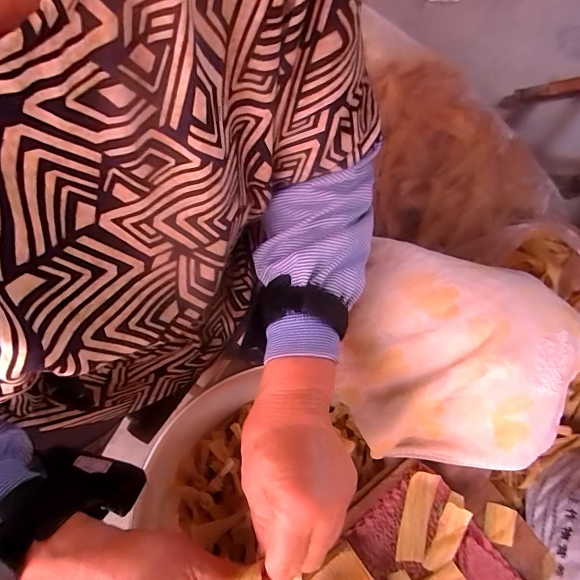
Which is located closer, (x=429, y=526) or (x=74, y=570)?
(x=74, y=570)

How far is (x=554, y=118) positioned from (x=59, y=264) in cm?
110.6

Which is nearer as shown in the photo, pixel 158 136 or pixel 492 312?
pixel 158 136

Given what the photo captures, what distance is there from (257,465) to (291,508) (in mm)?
35

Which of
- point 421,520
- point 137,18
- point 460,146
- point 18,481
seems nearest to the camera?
point 137,18

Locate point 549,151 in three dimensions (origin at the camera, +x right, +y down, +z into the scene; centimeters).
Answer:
(62.2, -32.0, 96.9)

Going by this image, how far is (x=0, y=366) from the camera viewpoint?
19.6cm

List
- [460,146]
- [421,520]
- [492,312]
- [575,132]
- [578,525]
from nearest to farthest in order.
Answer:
[492,312], [421,520], [578,525], [460,146], [575,132]

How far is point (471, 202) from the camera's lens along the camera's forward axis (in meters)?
0.613

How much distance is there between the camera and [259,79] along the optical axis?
0.228 meters

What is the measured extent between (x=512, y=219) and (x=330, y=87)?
1.730ft

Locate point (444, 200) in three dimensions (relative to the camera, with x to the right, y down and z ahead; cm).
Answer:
(24.4, -13.3, 63.2)

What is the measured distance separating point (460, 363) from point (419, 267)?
0.309 ft

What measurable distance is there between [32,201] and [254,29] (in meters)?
0.131

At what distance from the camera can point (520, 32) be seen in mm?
1030

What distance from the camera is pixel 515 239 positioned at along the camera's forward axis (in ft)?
1.982

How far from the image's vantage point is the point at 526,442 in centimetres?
30.0

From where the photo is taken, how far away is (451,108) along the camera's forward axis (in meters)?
0.662

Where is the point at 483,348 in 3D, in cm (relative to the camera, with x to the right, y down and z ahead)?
(14.6, 4.6, 28.6)

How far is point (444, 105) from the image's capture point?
669mm

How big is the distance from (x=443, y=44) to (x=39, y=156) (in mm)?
1198

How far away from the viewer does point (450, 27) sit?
1.108m

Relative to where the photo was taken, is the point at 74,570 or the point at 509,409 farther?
the point at 509,409
